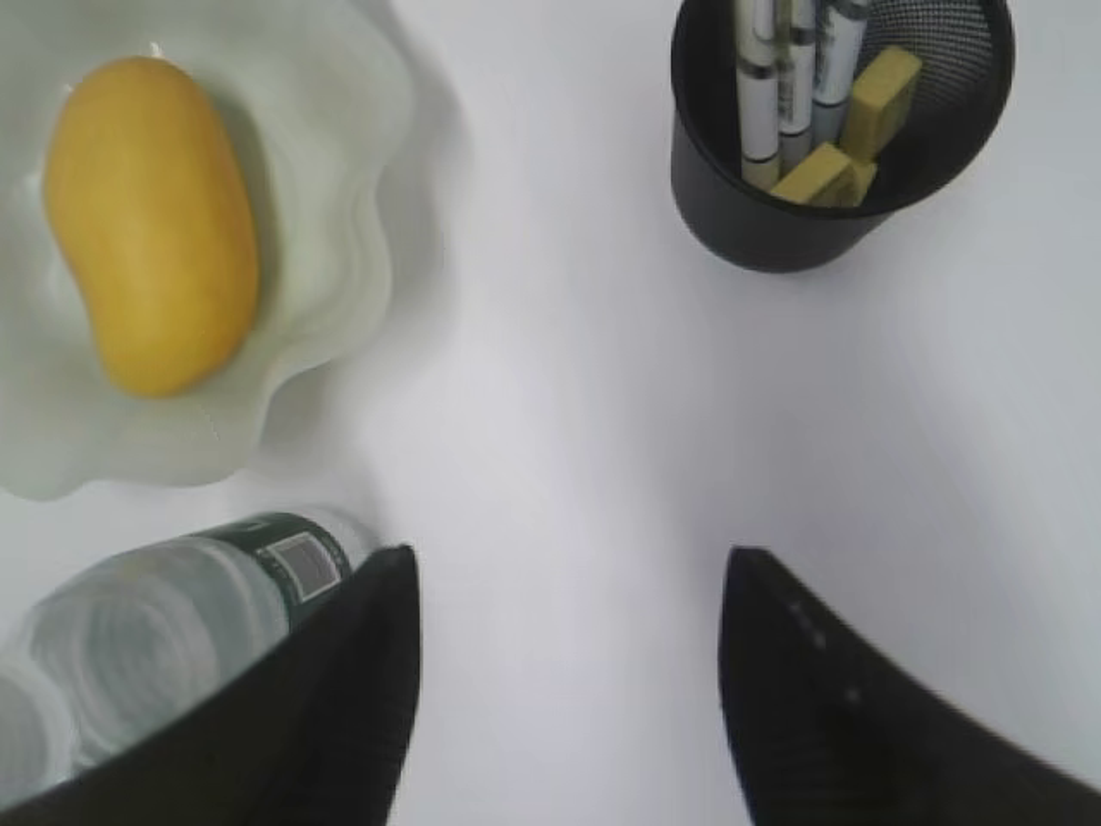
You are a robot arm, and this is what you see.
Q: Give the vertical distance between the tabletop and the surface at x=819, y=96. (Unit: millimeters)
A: Its height is 76 mm.
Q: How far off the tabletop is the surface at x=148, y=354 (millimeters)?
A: Its height is 40 mm.
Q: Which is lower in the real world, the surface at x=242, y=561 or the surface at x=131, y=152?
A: The surface at x=131, y=152 is lower.
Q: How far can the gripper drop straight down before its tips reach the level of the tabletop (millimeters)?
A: The drop is 204 mm.
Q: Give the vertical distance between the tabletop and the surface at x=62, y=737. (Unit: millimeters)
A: Its height is 153 mm.
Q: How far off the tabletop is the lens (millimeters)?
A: It's 324 mm up.
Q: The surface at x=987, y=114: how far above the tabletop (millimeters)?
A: Its height is 104 mm.
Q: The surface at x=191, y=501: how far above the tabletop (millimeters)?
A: Its height is 0 mm.
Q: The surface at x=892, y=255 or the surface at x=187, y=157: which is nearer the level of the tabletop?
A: The surface at x=892, y=255 is lower.
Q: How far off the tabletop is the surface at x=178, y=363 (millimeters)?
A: Its height is 35 mm.
